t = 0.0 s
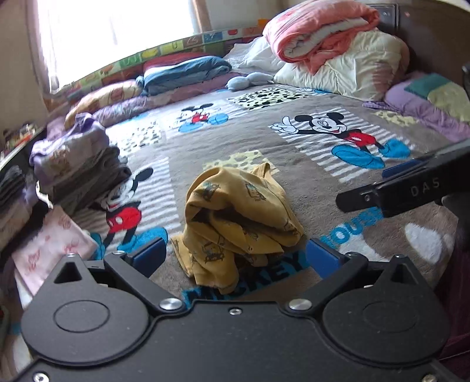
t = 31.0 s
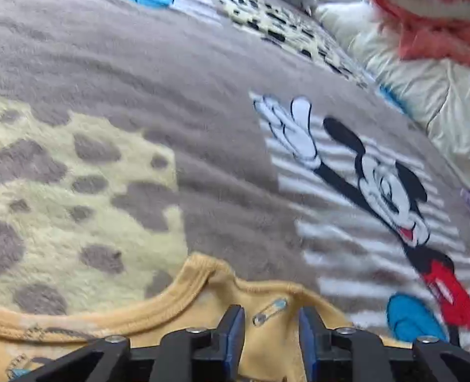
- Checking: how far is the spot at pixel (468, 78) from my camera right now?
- about 58.9 cm
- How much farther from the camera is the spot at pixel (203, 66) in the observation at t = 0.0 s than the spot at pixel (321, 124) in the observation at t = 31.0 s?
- 83.2 cm
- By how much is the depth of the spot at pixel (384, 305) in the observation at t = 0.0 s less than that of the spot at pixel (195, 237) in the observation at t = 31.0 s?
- 14.6 cm
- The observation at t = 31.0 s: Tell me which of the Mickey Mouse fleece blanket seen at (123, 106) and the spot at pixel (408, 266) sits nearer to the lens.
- the Mickey Mouse fleece blanket seen at (123, 106)
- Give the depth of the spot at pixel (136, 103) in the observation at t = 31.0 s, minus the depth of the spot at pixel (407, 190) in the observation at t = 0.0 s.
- 15.1 cm
